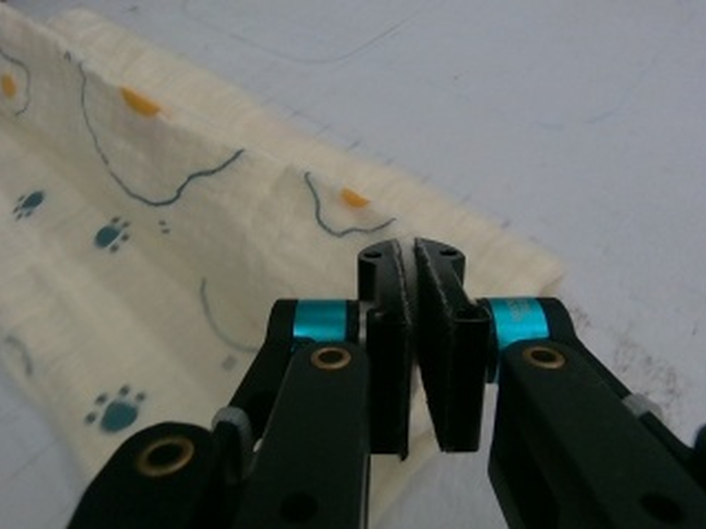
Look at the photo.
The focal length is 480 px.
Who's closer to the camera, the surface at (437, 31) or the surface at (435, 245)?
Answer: the surface at (435, 245)
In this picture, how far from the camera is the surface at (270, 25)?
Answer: 296 mm
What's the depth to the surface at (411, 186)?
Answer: 200 mm
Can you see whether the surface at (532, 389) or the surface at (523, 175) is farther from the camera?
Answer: the surface at (523, 175)
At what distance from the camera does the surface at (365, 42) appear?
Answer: 276 mm
